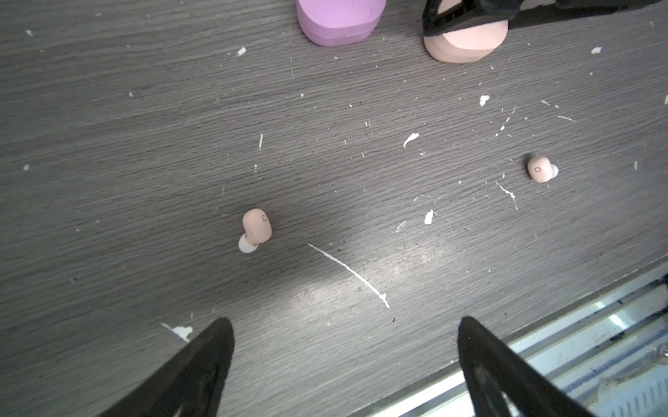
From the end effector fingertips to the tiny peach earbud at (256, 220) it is 87 millimeters.
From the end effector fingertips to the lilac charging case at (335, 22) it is 164 millimeters.
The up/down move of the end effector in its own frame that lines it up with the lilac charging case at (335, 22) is 115 millimeters up.
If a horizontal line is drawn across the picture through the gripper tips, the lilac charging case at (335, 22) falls above it.
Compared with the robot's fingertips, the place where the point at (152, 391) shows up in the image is lower.
